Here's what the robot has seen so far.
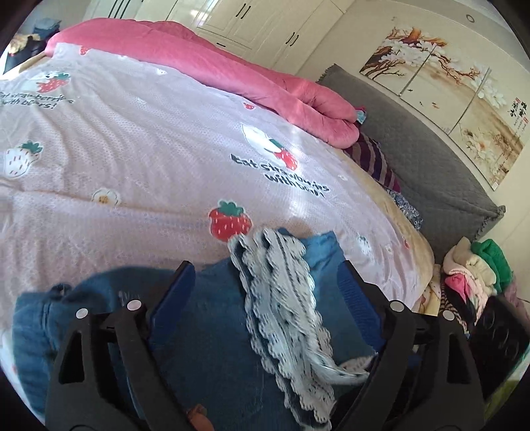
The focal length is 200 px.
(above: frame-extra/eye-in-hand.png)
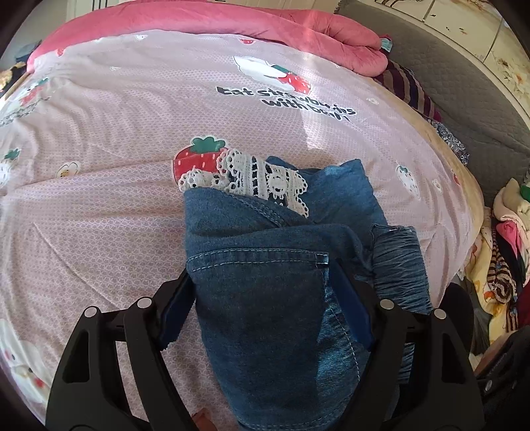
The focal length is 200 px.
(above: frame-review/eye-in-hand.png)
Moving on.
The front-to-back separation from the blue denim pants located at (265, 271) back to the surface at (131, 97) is 4 inches.
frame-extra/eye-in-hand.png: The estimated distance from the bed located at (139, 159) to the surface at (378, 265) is 18 inches.
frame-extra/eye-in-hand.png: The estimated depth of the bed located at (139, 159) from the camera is 9 inches.
